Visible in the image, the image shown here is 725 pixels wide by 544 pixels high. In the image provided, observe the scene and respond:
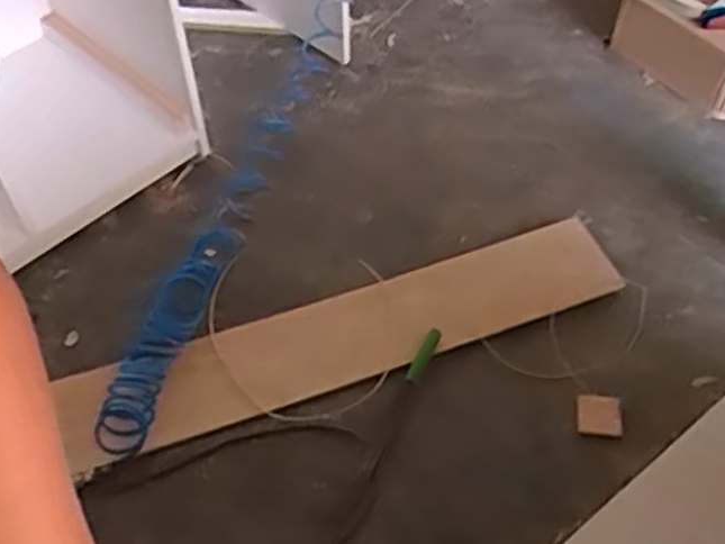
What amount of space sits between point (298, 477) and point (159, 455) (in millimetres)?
227

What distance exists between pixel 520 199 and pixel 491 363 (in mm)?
437

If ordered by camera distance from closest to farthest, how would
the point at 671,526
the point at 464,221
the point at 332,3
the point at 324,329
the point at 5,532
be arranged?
the point at 5,532
the point at 671,526
the point at 324,329
the point at 464,221
the point at 332,3

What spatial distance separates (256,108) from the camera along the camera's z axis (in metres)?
1.899

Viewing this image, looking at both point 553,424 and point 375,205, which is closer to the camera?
point 553,424

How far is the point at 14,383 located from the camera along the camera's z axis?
36.2 centimetres

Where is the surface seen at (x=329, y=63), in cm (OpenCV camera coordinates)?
(-7.9, -50.5, 199.2)

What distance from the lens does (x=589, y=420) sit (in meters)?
1.379

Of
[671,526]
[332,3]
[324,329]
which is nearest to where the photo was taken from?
[671,526]

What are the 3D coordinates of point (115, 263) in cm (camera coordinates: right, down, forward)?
(-46.3, -1.6, 154.5)

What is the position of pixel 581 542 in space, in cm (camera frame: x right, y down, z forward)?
(33.4, 41.2, 124.7)

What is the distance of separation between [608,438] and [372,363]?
0.414 m

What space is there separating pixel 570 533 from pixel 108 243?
0.987 metres

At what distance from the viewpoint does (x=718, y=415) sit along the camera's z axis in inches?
55.65

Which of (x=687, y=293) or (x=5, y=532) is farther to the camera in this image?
(x=687, y=293)

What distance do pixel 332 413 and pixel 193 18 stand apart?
1225 mm

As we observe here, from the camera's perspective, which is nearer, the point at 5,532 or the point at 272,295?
the point at 5,532

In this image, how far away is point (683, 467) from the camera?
1341 mm

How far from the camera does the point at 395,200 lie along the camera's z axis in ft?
5.656

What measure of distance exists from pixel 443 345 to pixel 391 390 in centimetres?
12.3

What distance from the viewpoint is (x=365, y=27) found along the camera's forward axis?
211.0 centimetres

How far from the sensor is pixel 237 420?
1.362 meters

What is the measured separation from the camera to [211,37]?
6.772 ft
